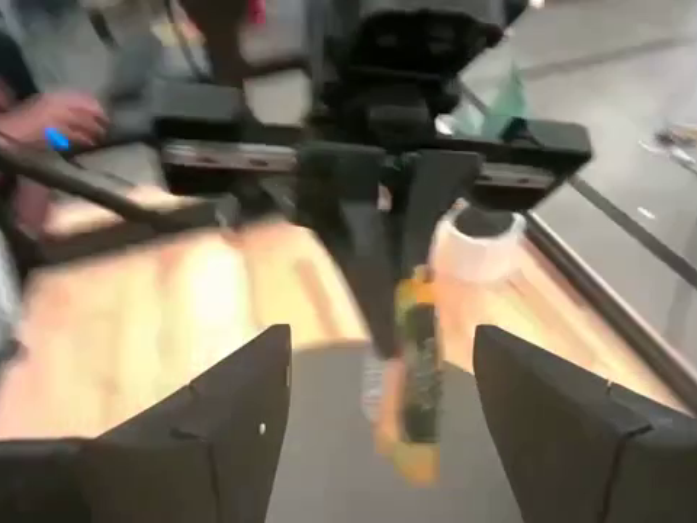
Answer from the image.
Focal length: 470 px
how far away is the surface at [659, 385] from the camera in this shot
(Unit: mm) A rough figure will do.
484
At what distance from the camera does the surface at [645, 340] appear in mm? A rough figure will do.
509
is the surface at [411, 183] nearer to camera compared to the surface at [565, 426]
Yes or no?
no
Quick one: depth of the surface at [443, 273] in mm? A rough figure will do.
636
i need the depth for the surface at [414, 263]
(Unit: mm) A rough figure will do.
176
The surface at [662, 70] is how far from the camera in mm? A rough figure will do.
2872
